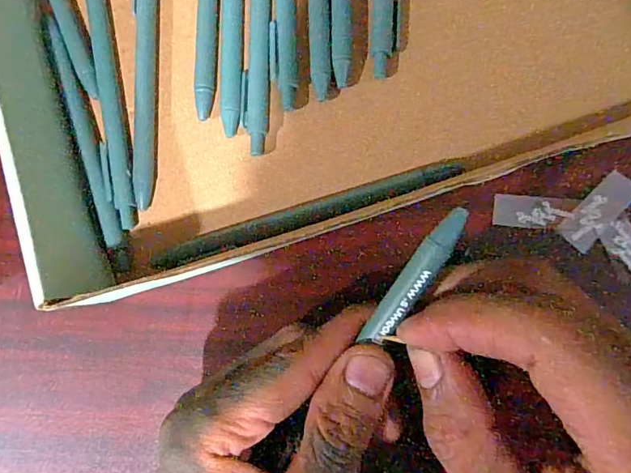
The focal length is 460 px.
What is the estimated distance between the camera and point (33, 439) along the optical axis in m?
0.223

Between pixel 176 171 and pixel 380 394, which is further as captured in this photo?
pixel 176 171

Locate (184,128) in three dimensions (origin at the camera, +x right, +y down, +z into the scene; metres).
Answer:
(-0.068, -0.056, 0.227)

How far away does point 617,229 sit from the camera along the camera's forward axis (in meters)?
0.219

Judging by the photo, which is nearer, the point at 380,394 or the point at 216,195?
the point at 380,394

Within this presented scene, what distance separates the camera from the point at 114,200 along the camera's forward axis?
21.7cm

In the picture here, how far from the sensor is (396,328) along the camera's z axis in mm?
165

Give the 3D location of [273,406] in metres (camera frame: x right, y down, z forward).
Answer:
(-0.016, 0.058, 0.162)

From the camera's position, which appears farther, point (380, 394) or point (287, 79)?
point (287, 79)

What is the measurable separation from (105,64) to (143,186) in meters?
0.071

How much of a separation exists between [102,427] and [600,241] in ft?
0.820

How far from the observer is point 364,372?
6.47 inches

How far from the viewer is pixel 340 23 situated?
0.222 metres

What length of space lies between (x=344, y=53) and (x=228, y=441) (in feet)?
0.577

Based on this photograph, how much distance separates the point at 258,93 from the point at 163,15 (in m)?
0.071

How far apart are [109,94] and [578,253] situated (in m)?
0.238

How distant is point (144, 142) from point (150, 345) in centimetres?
10.2

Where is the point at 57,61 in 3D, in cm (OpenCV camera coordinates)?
(-13.5, -9.1, 22.1)

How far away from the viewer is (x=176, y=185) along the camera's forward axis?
0.225 meters

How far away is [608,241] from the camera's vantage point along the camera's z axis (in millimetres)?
218

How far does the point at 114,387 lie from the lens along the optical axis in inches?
8.86
